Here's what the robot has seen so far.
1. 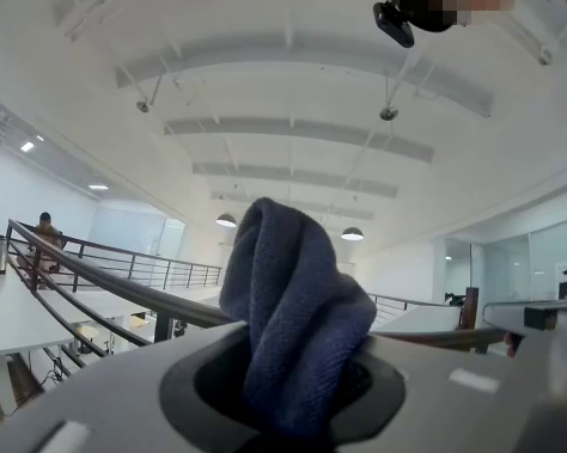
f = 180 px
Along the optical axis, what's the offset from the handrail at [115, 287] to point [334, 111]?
1.77 meters
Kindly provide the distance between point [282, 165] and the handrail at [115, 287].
3.57 meters
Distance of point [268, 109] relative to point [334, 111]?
0.92 meters
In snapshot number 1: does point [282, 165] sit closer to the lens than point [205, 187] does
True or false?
True
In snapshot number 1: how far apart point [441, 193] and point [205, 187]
5.32 meters
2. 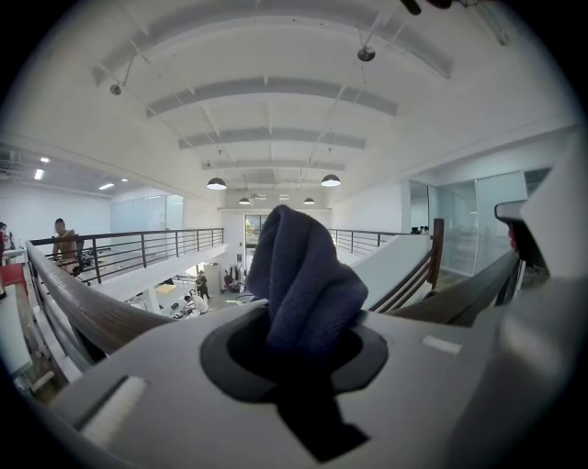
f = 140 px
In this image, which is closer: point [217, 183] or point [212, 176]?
Point [217, 183]
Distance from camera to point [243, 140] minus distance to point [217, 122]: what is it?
0.49 meters
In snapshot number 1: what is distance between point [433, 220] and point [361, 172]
1.58 meters
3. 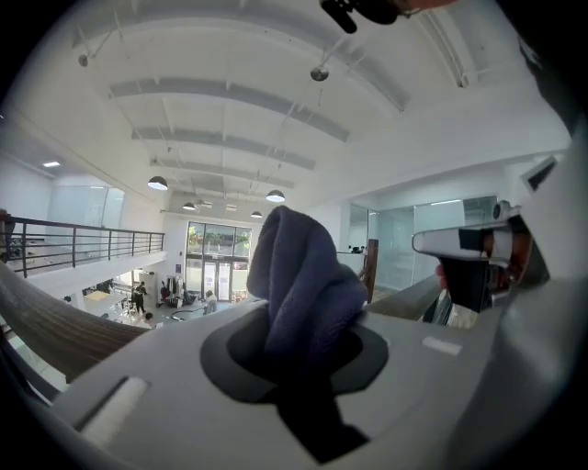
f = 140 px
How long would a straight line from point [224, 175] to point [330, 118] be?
3.25 meters
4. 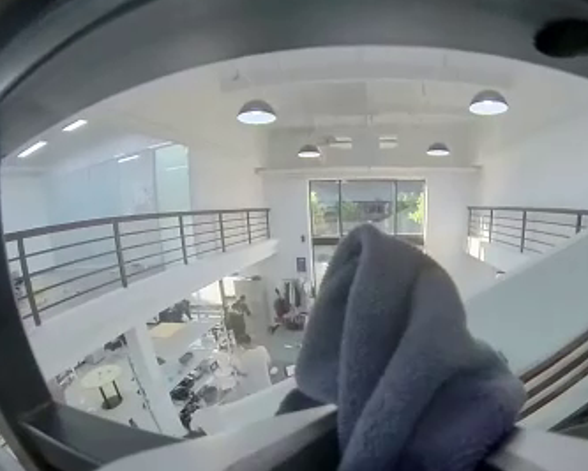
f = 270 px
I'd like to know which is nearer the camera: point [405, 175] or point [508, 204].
Point [508, 204]
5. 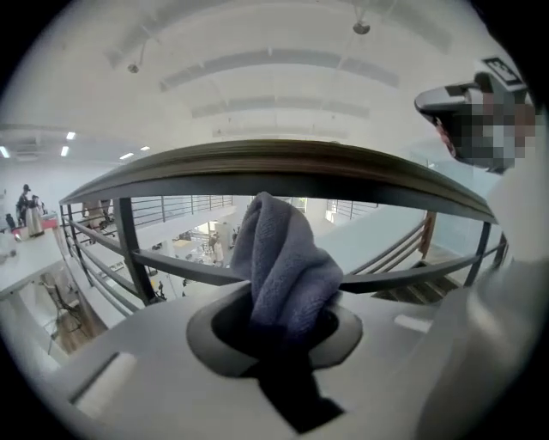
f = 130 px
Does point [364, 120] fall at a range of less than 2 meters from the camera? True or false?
False
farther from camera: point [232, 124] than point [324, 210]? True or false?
False
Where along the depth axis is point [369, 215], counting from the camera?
1.35 meters
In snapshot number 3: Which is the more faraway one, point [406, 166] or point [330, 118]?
Point [330, 118]
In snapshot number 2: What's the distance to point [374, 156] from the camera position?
2.75 meters
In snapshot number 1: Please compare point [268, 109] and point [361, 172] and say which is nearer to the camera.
Point [268, 109]
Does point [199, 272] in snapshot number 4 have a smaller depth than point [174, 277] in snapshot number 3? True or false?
True
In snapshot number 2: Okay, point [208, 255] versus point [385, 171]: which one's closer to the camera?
Point [385, 171]
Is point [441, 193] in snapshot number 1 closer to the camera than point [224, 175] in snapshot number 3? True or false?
True
